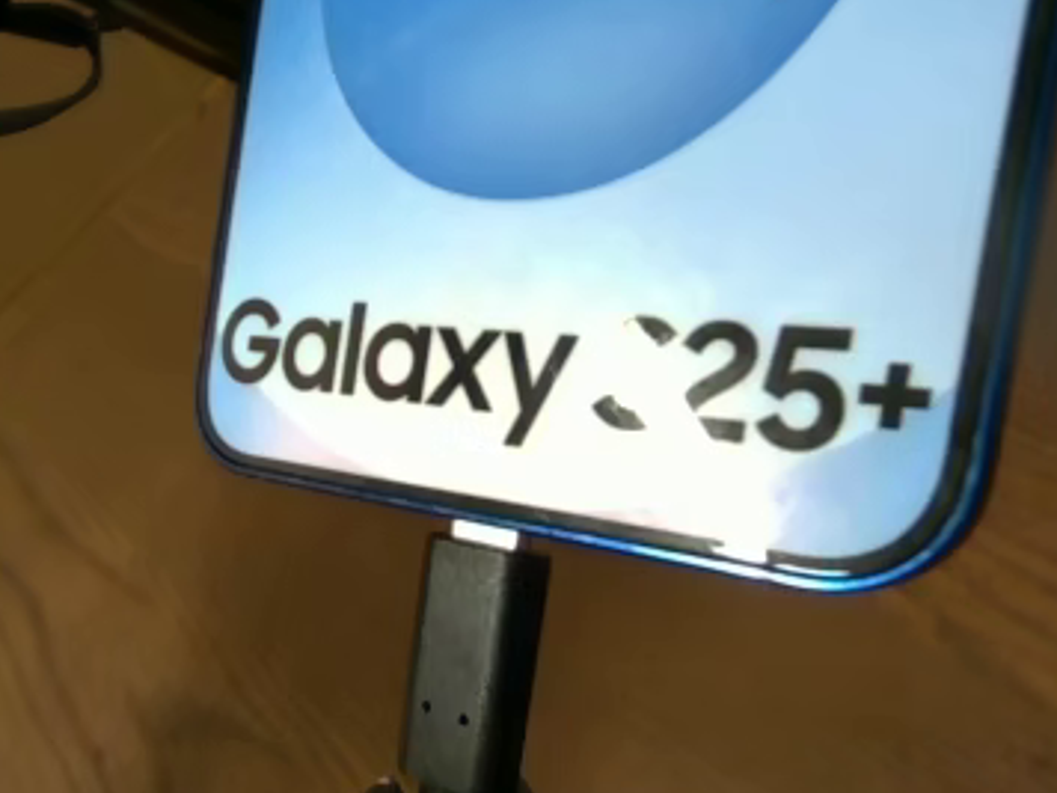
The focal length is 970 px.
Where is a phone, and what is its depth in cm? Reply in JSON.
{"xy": [630, 221], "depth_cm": 8.2}
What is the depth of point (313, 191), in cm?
9.8
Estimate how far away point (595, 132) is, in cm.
8.4
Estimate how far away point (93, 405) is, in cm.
66.4
